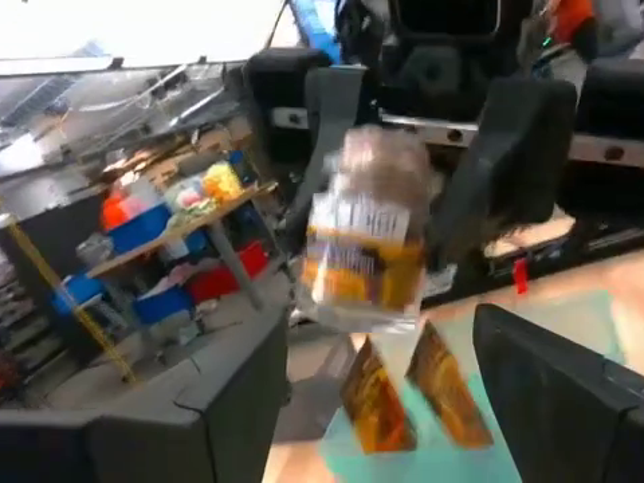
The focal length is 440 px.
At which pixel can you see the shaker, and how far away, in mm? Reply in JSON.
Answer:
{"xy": [366, 242], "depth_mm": 126}

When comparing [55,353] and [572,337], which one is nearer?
[572,337]

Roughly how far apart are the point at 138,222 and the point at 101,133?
104.14 inches

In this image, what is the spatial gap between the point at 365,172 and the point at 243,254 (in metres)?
3.33

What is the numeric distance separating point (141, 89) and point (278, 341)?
5.82 metres

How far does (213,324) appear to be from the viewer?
162.25 inches

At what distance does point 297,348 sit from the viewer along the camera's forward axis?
640 millimetres

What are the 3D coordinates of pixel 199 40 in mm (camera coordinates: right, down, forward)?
(-1241, -2034, 4470)

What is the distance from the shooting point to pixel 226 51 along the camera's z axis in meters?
4.66

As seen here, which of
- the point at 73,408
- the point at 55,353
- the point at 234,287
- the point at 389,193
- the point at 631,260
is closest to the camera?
the point at 389,193

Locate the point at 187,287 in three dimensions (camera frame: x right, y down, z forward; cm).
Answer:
(-106.8, 36.9, 350.8)

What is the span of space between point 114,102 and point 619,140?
5.88 m

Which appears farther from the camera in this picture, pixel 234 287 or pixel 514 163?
pixel 234 287

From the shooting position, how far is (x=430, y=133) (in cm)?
18.6

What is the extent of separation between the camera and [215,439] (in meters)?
0.06

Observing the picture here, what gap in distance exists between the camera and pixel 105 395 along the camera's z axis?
11.860ft

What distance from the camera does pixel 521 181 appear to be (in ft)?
0.52

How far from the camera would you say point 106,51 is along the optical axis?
407.7 cm
